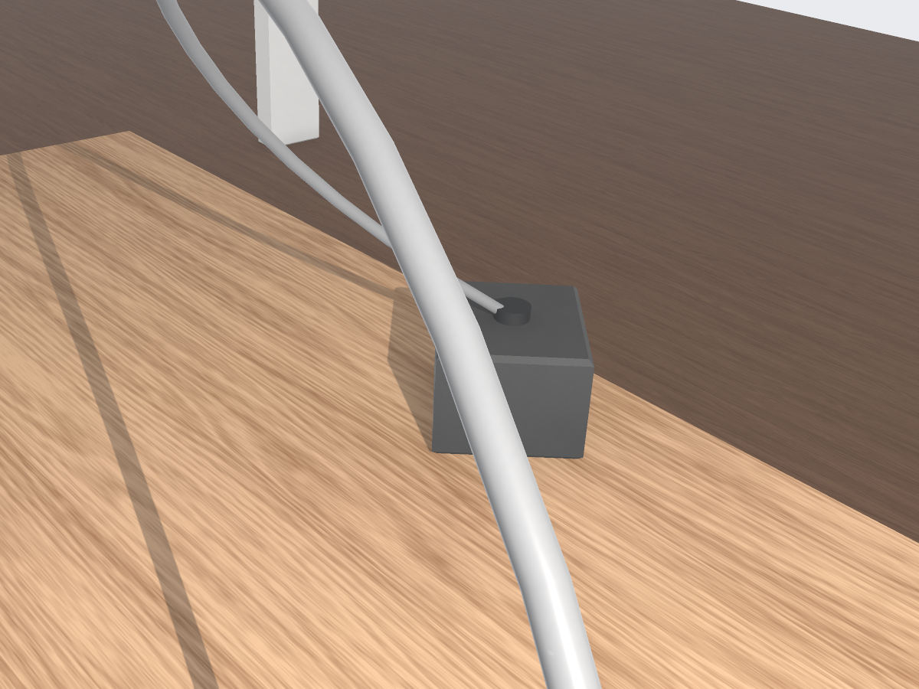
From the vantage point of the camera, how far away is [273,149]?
1.154 feet

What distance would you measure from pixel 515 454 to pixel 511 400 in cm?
31.2

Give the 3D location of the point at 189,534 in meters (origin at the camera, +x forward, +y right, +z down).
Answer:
(0.374, -0.088, 0.062)

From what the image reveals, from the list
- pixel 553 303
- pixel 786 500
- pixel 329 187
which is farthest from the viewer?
pixel 553 303

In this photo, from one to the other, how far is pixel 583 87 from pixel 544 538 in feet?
12.010

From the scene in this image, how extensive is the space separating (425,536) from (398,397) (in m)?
0.089

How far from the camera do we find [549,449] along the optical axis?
1.379ft

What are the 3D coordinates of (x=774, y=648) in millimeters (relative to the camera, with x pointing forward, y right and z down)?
(341, 94, 91)

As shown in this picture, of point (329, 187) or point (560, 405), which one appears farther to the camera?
point (560, 405)

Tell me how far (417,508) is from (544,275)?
198.5 centimetres

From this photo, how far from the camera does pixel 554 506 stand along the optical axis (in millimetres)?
398

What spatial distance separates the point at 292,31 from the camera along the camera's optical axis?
12.3 centimetres

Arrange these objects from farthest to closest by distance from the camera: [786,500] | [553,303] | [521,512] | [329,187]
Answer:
[553,303] → [786,500] → [329,187] → [521,512]

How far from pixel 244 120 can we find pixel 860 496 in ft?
5.127

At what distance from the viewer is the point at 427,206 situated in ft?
8.753

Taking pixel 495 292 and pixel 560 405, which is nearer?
pixel 560 405

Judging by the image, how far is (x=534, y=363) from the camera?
403mm

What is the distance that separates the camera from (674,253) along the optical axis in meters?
2.500

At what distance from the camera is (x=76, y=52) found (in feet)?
12.123

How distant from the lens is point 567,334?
420mm

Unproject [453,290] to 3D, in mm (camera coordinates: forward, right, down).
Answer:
(104, -1, -5)

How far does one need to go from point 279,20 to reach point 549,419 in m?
0.300
